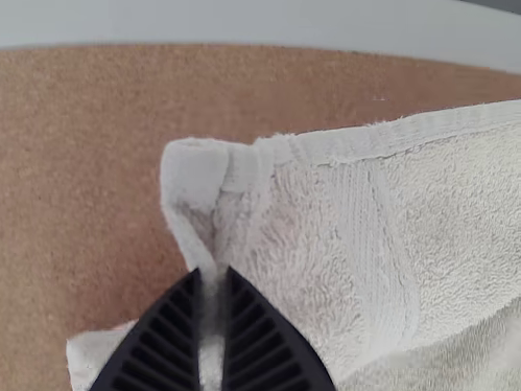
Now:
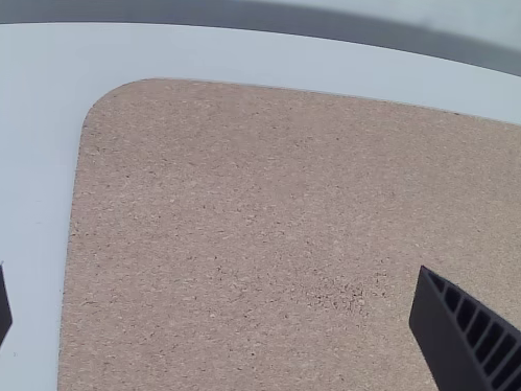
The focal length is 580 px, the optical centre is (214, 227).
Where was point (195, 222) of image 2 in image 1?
[32, 220]
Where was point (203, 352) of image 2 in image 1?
[46, 364]
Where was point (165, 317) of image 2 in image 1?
[7, 329]
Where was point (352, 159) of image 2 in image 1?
[213, 124]
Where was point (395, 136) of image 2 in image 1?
[270, 88]
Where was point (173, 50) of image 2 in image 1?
[16, 11]
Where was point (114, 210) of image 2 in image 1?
out of view
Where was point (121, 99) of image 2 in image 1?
out of view
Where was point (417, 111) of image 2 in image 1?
[302, 52]
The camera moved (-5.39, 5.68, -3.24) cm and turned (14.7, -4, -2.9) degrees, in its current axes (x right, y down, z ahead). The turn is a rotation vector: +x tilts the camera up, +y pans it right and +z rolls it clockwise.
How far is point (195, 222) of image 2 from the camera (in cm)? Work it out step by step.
In image 1: (32, 220)
Lens distortion: too large to triangulate
Depth by eye ≈ 26.7 cm
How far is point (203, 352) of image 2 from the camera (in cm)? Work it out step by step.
In image 1: (46, 364)
Lens distortion: too large to triangulate
Depth by eye ≈ 24.1 cm
